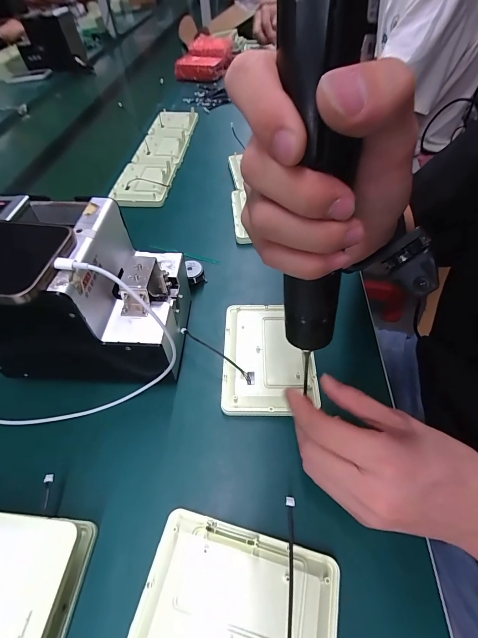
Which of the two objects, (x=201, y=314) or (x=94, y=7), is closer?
(x=201, y=314)

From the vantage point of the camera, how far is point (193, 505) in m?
0.266

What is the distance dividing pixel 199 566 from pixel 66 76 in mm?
1482

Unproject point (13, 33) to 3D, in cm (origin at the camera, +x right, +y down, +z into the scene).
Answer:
(-84.7, -107.2, 113.4)

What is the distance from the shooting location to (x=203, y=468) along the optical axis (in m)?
0.285

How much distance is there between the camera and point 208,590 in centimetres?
21.7

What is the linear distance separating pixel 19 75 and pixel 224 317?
127.8 centimetres

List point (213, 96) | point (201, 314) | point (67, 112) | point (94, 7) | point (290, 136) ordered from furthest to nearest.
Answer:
point (94, 7), point (67, 112), point (213, 96), point (201, 314), point (290, 136)

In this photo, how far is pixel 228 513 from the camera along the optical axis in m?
0.262

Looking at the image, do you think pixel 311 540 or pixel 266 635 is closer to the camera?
pixel 266 635

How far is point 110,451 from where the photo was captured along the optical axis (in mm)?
294

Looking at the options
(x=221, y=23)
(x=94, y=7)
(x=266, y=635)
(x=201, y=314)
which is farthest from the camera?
(x=94, y=7)

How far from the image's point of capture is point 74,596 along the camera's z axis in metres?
0.227

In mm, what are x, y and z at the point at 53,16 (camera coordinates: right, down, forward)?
(-617, -1007, 1000)

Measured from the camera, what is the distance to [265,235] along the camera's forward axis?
0.506 feet

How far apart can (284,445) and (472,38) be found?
0.882 m

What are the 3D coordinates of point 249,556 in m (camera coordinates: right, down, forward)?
(0.008, 0.175, 0.229)

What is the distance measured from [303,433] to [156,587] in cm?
15.1

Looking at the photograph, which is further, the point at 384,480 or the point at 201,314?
the point at 201,314

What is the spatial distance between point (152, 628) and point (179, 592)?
0.024 m

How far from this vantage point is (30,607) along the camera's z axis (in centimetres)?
19.8

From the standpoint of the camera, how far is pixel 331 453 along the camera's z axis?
0.207 meters

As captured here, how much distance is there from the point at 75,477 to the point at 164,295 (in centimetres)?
18.4
